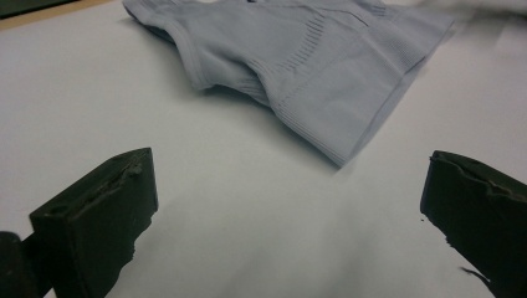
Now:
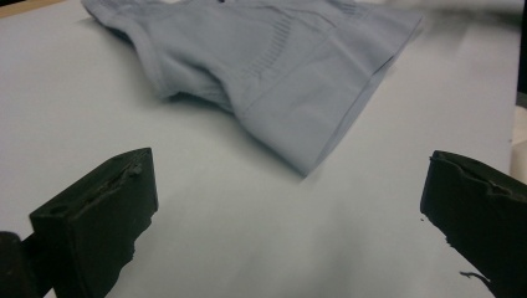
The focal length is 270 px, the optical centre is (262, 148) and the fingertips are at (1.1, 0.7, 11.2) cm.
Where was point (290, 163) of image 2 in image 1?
[325, 154]
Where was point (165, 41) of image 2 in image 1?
[203, 36]
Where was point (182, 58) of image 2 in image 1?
[219, 52]
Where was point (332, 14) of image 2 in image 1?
[363, 14]
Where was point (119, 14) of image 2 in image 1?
[158, 13]
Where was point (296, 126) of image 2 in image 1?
[331, 120]
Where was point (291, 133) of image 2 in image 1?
[326, 125]
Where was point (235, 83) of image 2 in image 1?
[271, 76]
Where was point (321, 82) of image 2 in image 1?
[354, 79]
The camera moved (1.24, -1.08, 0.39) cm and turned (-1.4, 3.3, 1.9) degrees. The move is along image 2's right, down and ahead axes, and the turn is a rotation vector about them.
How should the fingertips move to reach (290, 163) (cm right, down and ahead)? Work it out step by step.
Same point in image 1: (325, 154)
Lens distortion: small
Corrected for the turn = (325, 154) rotated by (1.4, -3.3, -1.9) degrees = (309, 146)
Shift in x = 309 − 290 = 19 px
Pixels from centre = 309 − 262 = 47 px
Depth = (focal length × move right − pixels from centre × move ahead) / shift = (270 × 1.24 − 47 × 0.39) / 19 = (334.8 − 18.33) / 19 = 316.47 / 19 = 16.7 cm
Right of the camera = (x − centre x) × depth / focal length = (290 − 262) × 16.7 / 270 = 1.7 cm
Down from the camera = (y − centre y) × depth / focal length = (163 − 148) × 16.7 / 270 = 0.9 cm
Offset = (right, down, depth) − fingertips = (1.7, 0.9, 16.7) − (1.1, 0.7, 11.2) = (0.6, 0.2, 5.5) cm
If I closed now, would that point be between the fingertips? no
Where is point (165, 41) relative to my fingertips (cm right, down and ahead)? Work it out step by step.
Same point in image 1: (203, 36)
Lens distortion: small
Corrected for the turn = (203, 36) rotated by (1.4, -3.3, -1.9) degrees = (182, 29)
Shift in x = 182 − 165 = 17 px
Pixels from centre = 182 − 262 = -80 px
Depth = (focal length × move right − pixels from centre × move ahead) / shift = (270 × 1.24 − (-80) × 0.39) / 17 = (334.8 − (-31.2)) / 17 = 366 / 17 = 21.5 cm
Right of the camera = (x − centre x) × depth / focal length = (165 − 262) × 21.5 / 270 = -7.7 cm
Down from the camera = (y − centre y) × depth / focal length = (41 − 148) × 21.5 / 270 = -8.5 cm
Offset = (right, down, depth) − fingertips = (-7.7, -8.5, 21.5) − (1.1, 0.7, 11.2) = (-8.8, -9.2, 10.3) cm
If I closed now, would that point be between the fingertips? no
